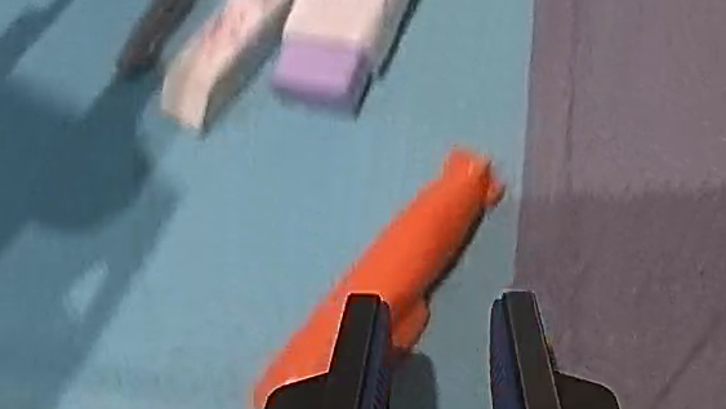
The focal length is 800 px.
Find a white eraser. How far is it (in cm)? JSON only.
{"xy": [226, 48], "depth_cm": 18.8}
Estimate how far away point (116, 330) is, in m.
0.155
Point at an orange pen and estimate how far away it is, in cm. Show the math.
Location: (419, 245)
Edges: (350, 270), (421, 331)
Span in pixels = sqrt((421 - 350)^2 + (331 - 270)^2) = 94 px
Physical span: about 1.8 cm
Distance from the camera = focal length * physical span / span in pixels = 800 * 1.8 / 94 = 15.3 cm
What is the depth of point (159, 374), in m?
0.148
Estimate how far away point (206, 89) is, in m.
0.183
